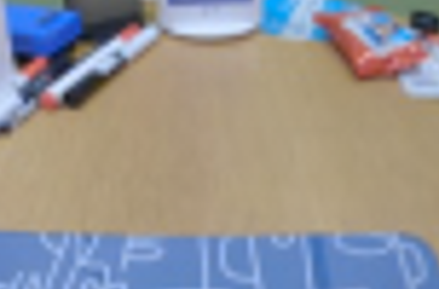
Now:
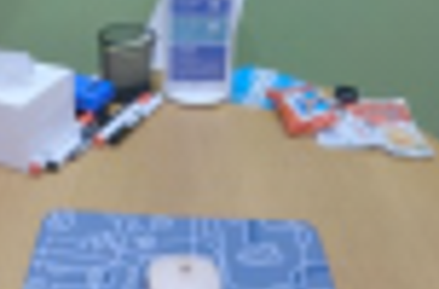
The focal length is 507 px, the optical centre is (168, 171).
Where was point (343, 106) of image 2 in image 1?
[427, 38]
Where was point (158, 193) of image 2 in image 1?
[141, 188]
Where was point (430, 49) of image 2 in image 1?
out of view
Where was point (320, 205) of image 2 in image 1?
[429, 197]
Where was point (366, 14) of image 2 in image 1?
out of view
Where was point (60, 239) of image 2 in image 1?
out of view
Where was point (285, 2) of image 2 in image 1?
out of view
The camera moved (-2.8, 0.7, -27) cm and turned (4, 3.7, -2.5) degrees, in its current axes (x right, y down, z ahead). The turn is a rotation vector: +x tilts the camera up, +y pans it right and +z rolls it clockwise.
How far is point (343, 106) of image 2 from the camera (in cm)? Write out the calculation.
Match in image 1: (427, 38)
Lens distortion: too large to triangulate
Depth by eye ~ 79.2 cm
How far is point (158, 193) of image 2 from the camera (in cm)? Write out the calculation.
Match in image 1: (141, 188)
Lens distortion: small
Corrected for the turn = (141, 188) rotated by (-4, -3.7, 2.5) degrees = (106, 222)
Shift in x = 106 - 158 = -52 px
Pixels from centre = 106 - 168 = -62 px
Depth = (focal length * move right - pixels from centre * move ahead) / shift = (507 * (-2.8) - (-62) * (-27)) / (-52) = (-1419.6 - 1674) / (-52) = -3093.6 / (-52) = 59.5 cm
